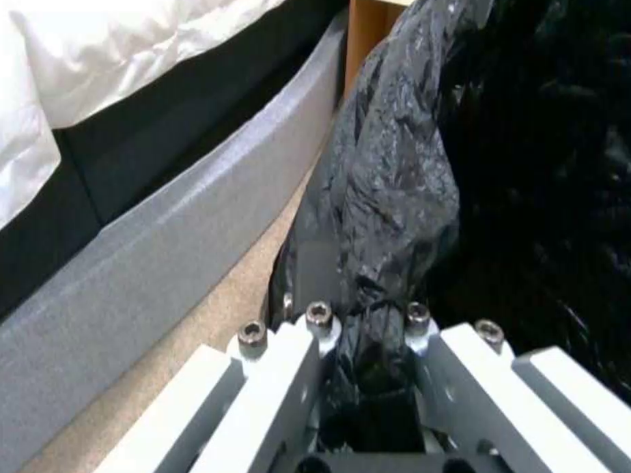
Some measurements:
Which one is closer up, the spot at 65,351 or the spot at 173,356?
the spot at 65,351
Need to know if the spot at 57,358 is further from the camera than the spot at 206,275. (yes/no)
no
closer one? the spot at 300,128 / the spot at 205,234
the spot at 205,234
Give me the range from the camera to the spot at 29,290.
approx. 38.5 centimetres
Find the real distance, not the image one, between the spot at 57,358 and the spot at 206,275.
approx. 23.3 centimetres
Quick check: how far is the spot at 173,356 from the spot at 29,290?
approx. 22.1 centimetres
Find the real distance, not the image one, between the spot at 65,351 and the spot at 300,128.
approx. 52.2 centimetres
